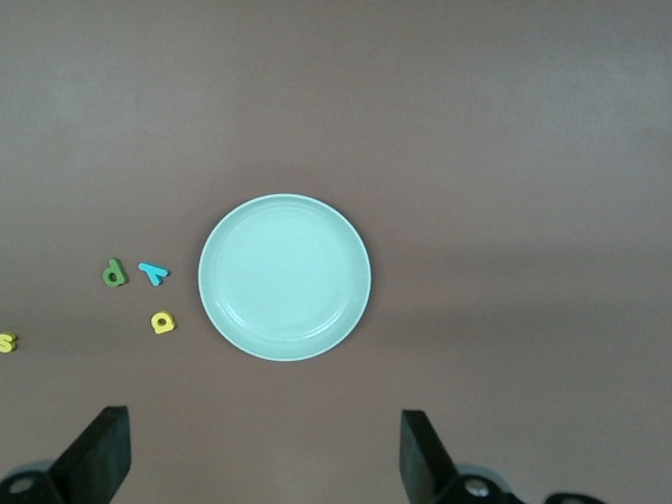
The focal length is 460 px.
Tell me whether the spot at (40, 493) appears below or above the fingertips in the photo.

below

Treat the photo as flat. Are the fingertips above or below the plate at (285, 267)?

below

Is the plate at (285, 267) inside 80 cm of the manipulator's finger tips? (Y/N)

Y

